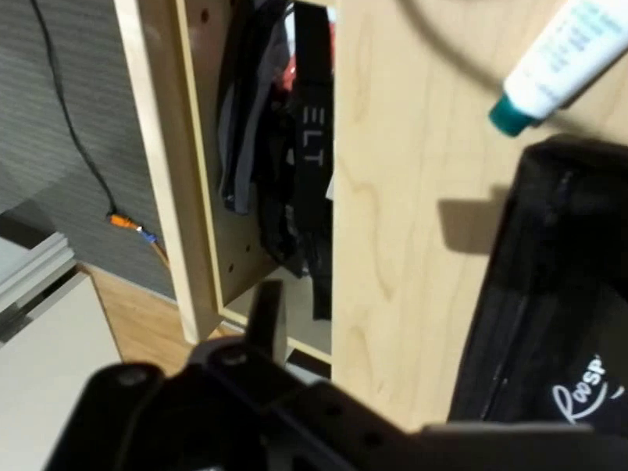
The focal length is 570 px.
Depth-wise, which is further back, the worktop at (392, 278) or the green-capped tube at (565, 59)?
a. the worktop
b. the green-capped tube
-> a. the worktop
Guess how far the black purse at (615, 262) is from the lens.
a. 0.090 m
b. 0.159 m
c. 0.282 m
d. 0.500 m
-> b. 0.159 m
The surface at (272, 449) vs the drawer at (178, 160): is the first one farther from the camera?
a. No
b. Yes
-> a. No
